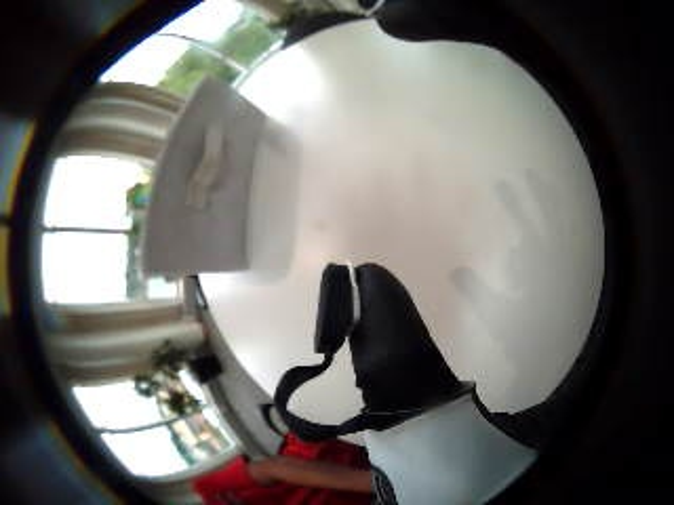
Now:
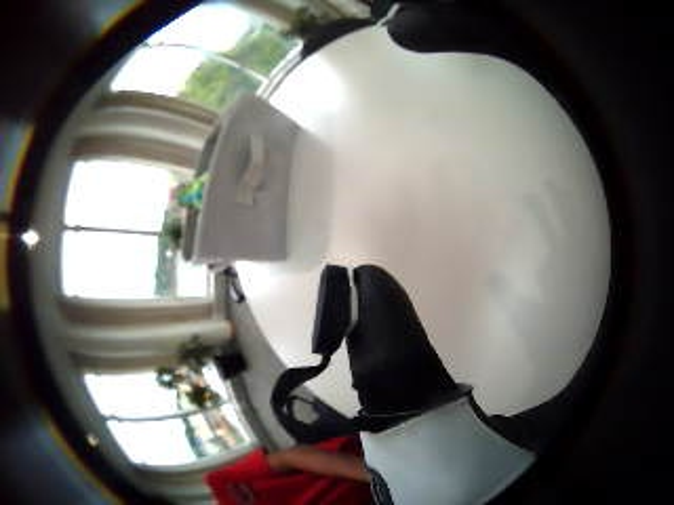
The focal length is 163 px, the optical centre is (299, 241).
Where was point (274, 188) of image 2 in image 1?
[233, 186]
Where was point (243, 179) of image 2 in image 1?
[195, 177]
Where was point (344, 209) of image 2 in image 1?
[308, 213]
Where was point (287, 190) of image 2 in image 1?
[248, 189]
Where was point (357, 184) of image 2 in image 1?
[323, 184]
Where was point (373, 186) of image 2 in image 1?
[343, 187]
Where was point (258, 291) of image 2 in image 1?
[219, 300]
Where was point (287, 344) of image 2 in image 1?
[252, 358]
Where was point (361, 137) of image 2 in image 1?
[331, 131]
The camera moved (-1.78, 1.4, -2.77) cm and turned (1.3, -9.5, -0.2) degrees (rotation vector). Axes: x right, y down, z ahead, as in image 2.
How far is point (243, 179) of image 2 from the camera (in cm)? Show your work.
Match in image 1: (195, 177)
Lens distortion: too large to triangulate
Depth: about 22.8 cm
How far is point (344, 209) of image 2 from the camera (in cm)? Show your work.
Match in image 1: (308, 213)
Lens distortion: small
With the camera's turn undone = (308, 213) rotated by (-1.3, 9.5, 0.2) degrees = (336, 216)
Shift in x = 336 - 344 = -8 px, too small to triangulate
Depth: about 20.7 cm
